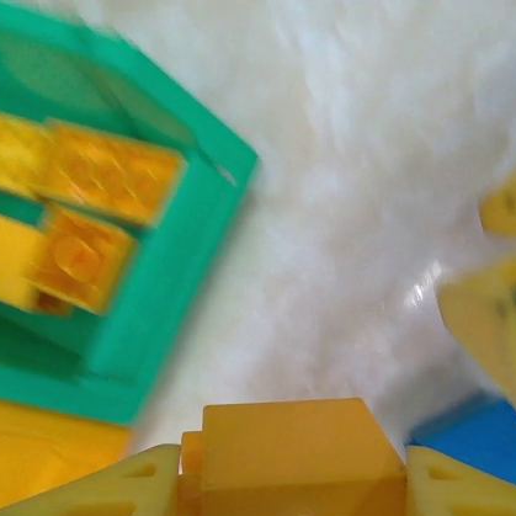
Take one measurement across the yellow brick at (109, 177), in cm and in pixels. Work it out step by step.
Actual span ≈ 3.3 cm
Edge pixels: (100, 211), (121, 138)
Span in the image = sqrt((121 - 100)^2 + (211 - 138)^2) = 76 px
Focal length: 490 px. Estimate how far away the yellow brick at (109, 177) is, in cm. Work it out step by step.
Depth = focal length * actual span / span in the image = 490 * 3.3 / 76 = 21.3 cm
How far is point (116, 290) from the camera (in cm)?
18.5
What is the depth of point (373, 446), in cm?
9.0
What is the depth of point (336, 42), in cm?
23.2
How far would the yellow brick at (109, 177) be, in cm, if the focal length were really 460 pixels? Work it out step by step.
Depth = focal length * actual span / span in the image = 460 * 3.3 / 76 = 20.0 cm
